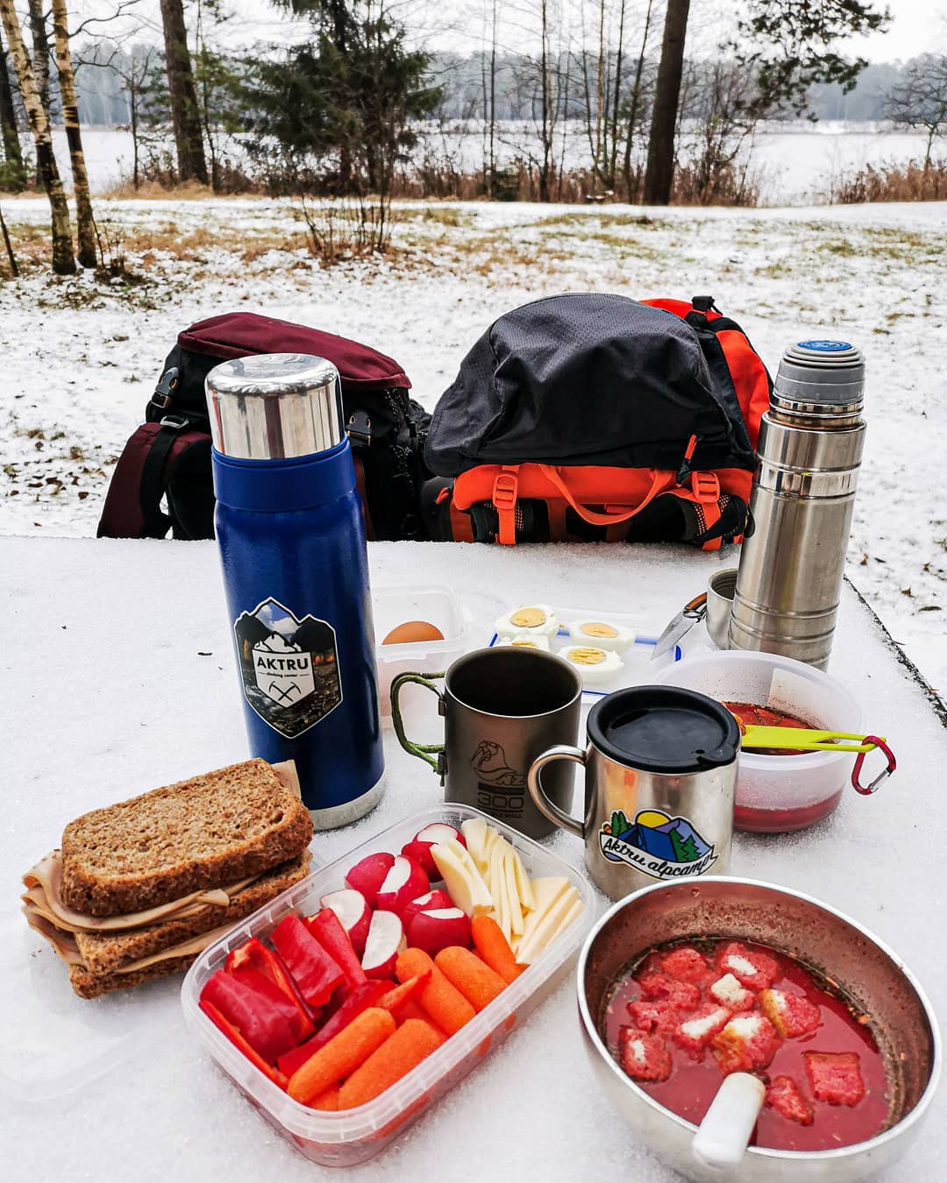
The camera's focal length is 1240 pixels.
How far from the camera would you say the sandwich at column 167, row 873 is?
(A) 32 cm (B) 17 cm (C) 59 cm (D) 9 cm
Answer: (C)
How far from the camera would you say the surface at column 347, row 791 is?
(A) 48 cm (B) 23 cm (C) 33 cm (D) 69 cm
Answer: (D)
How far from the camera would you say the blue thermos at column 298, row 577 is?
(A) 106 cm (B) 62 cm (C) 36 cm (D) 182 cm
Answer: (B)
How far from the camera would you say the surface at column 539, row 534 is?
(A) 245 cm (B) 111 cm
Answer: (B)
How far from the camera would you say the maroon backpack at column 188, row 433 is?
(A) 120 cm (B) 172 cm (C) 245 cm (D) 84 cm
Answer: (A)
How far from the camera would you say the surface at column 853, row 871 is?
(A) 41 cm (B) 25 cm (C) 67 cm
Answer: (C)
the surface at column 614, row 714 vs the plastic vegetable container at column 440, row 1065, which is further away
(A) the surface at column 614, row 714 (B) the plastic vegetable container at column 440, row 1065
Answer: (A)
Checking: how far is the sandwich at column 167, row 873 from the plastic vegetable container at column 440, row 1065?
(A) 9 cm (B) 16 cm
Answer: (B)
